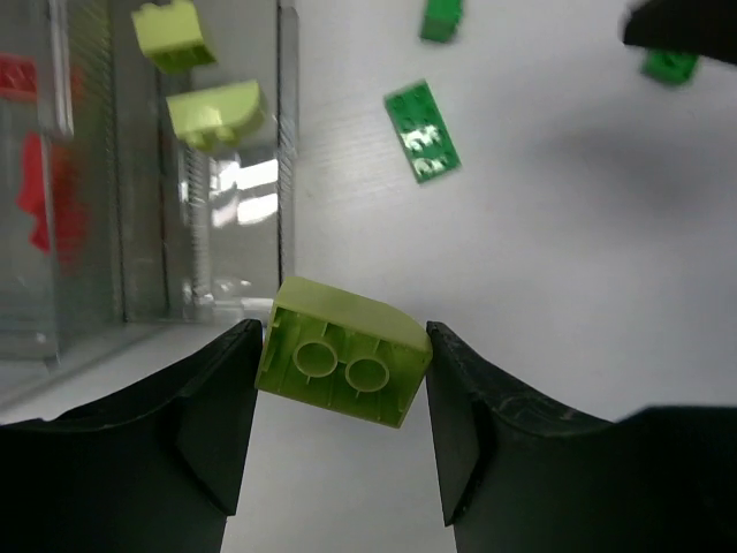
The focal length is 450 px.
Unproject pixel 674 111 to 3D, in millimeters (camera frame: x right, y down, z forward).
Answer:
(226, -122, 321)

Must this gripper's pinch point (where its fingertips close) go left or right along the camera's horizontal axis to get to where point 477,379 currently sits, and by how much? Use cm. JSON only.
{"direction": "right", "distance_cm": 3.0}

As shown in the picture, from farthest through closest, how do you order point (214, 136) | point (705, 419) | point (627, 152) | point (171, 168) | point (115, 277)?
1. point (627, 152)
2. point (171, 168)
3. point (214, 136)
4. point (115, 277)
5. point (705, 419)

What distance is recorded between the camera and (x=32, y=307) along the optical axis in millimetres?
218

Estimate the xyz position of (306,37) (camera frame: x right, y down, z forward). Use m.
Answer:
(-0.037, -0.171, 0.315)

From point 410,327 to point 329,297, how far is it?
0.091 ft

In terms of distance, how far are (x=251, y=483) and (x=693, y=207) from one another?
15.25 inches

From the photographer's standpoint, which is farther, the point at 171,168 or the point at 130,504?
the point at 171,168

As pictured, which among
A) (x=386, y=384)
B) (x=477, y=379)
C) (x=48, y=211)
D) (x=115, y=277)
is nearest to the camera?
(x=477, y=379)

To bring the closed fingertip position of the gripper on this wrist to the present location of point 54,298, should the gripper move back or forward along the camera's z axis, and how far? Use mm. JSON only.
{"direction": "forward", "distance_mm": 25}

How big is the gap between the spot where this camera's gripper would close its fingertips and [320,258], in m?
0.184

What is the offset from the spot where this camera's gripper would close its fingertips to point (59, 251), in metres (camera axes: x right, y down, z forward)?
(-0.115, -0.028, 0.029)

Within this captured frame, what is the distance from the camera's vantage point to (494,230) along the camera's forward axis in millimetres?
328

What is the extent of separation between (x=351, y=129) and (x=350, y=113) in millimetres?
11

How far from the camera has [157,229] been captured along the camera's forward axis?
262mm

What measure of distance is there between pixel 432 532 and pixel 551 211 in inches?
10.21

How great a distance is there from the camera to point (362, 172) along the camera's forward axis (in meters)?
0.323

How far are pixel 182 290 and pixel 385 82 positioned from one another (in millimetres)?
201

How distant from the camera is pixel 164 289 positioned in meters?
0.273

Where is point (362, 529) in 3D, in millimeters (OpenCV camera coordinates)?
(2, 192, 346)

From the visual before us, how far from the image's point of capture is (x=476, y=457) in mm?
81

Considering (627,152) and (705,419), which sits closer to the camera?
(705,419)

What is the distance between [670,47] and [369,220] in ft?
0.650

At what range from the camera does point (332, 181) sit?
0.324 meters

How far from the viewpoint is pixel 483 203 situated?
0.326 metres

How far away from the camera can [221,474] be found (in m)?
0.106
